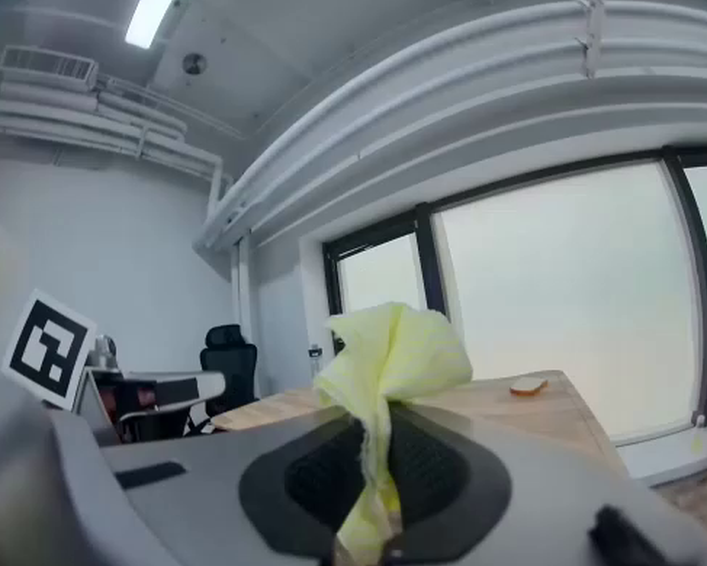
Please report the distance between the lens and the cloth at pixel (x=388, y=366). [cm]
~10.1 cm
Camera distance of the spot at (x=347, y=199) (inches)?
~57.9 in
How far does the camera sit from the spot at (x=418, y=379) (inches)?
~3.8 in
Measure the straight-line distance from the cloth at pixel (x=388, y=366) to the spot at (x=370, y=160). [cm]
~141.2 cm
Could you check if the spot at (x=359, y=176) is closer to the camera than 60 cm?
No
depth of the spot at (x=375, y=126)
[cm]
~97.8 cm
